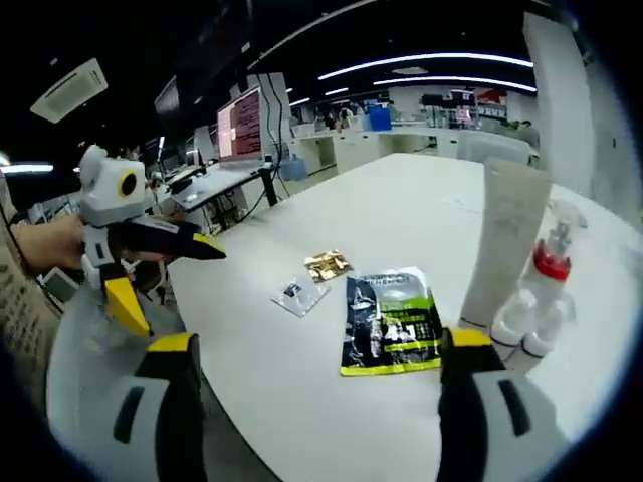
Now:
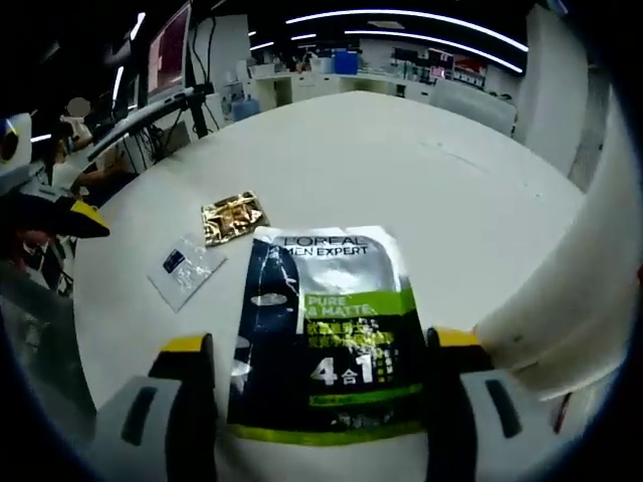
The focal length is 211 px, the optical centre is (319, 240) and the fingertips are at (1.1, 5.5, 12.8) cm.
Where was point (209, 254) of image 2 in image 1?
[317, 286]
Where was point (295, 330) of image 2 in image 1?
[375, 318]
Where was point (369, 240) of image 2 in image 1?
[410, 275]
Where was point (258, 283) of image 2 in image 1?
[353, 299]
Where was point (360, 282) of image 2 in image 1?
[406, 295]
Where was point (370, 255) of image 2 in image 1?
[411, 282]
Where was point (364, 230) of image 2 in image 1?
[407, 269]
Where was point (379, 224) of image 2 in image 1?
[415, 265]
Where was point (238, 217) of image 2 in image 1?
[332, 265]
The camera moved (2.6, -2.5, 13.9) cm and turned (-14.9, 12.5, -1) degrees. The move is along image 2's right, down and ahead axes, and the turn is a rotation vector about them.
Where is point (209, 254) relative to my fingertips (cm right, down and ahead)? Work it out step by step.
Same point in image 1: (317, 286)
Lens distortion: too large to triangulate
Depth by eye ≈ 16.5 cm
Right of the camera ≈ -9.6 cm
Down from the camera ≈ 1.2 cm
From the fingertips = (right, down, depth) - fingertips = (-9.6, 1.2, 16.5) - (1.1, 5.5, 12.8) = (-10.7, -4.3, 3.7) cm
Between the fingers? no
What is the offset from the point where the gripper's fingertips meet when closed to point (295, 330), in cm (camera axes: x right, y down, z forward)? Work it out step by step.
Same point in image 1: (375, 318)
Lens distortion: small
Without the rotation = (375, 318) rotated by (14.9, -12.5, 1) degrees = (325, 259)
Parallax in y = 259 - 330 = -71 px
Pixels from centre = 259 - 240 = 19 px
Depth = (focal length * move down - pixels from centre * move ahead) / parallax = (211 * (-2.5) - 19 * 13.9) / (-71) = (-527.5 - 264.1) / (-71) = -791.6 / (-71) = 11.1 cm
Right of the camera ≈ -1.4 cm
Down from the camera ≈ 5.2 cm
From the fingertips = (right, down, depth) - fingertips = (-1.4, 5.2, 11.1) - (1.1, 5.5, 12.8) = (-2.5, -0.3, -1.7) cm
Between the fingers? maybe
